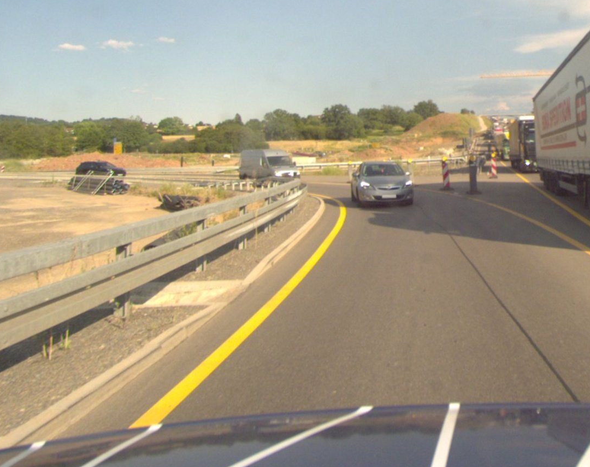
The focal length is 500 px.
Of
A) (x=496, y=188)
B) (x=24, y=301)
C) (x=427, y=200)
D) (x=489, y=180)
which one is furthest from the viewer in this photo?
(x=489, y=180)

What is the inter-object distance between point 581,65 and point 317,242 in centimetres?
689

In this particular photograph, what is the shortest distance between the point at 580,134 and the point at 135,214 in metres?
24.0

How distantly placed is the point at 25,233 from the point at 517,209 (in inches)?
758

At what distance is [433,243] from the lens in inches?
362

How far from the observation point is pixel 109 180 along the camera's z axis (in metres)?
42.3

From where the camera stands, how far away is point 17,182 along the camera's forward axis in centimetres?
5198

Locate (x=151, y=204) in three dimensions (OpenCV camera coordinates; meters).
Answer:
(-8.21, -2.02, 35.32)

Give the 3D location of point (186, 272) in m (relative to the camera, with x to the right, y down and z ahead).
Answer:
(-1.11, 0.41, 6.47)

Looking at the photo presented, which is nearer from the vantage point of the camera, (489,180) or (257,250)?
(257,250)

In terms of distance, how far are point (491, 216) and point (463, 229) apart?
2193 mm

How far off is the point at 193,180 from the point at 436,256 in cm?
3567

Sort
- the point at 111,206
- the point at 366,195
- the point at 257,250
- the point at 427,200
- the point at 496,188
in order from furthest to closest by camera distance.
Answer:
the point at 111,206 > the point at 496,188 > the point at 427,200 > the point at 366,195 > the point at 257,250

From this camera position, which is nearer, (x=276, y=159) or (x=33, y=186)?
(x=276, y=159)

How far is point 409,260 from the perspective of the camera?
7.92 m

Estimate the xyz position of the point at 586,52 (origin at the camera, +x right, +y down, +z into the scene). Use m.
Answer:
(5.97, -3.68, 8.80)

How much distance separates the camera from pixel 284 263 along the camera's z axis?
341 inches

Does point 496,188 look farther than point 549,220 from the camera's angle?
Yes

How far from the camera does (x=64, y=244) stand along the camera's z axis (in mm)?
18942

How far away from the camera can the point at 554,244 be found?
7.94m

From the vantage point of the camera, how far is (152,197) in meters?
39.2

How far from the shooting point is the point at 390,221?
12.8m

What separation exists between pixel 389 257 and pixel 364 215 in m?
6.42
